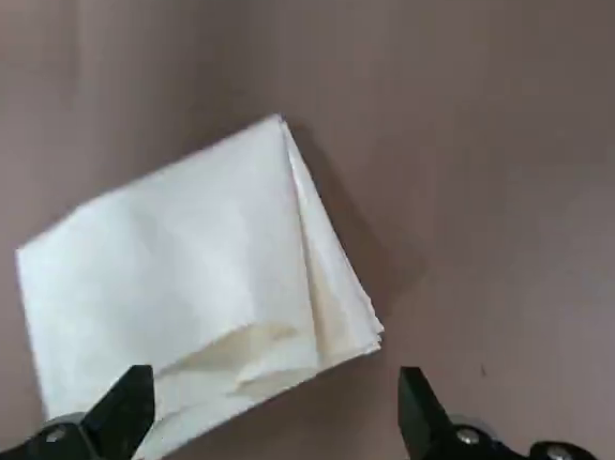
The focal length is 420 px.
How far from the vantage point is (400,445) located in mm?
333

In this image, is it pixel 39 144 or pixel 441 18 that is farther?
pixel 39 144

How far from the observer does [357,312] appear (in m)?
0.289

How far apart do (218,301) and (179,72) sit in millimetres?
176

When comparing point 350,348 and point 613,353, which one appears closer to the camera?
point 350,348

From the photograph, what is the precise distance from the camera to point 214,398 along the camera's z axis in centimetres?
30.8

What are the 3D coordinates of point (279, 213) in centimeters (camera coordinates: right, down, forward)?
(-2.0, -1.1, 28.7)

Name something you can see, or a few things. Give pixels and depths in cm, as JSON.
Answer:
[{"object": "cloth", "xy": [192, 286], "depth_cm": 29.4}]

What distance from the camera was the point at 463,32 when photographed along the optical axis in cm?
29.4

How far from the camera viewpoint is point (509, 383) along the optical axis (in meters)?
0.323

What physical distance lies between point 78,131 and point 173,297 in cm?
15.8

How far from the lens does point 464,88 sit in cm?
30.0

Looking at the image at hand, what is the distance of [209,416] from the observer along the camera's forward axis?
1.026 ft

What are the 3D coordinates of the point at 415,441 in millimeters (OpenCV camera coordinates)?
(31, 60, 117)

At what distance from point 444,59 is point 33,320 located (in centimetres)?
36.3

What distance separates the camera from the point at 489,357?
0.322 m

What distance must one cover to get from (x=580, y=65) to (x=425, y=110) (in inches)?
4.23
